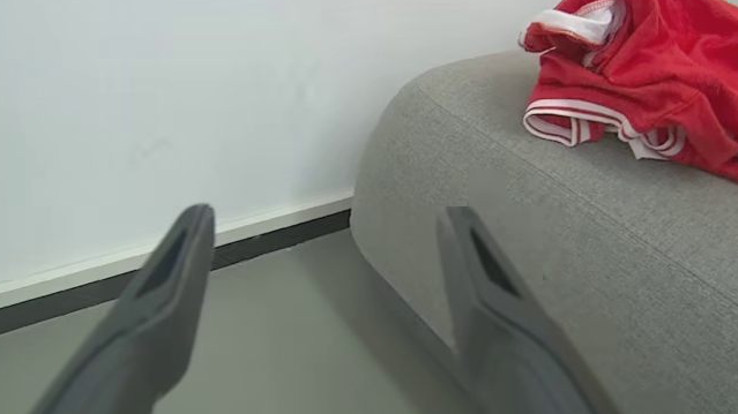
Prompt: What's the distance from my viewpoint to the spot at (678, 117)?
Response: 43.5 centimetres

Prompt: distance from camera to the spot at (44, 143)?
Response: 54.2 centimetres

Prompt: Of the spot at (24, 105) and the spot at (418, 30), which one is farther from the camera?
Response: The spot at (418, 30)

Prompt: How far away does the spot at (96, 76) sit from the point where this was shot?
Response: 53.9 centimetres

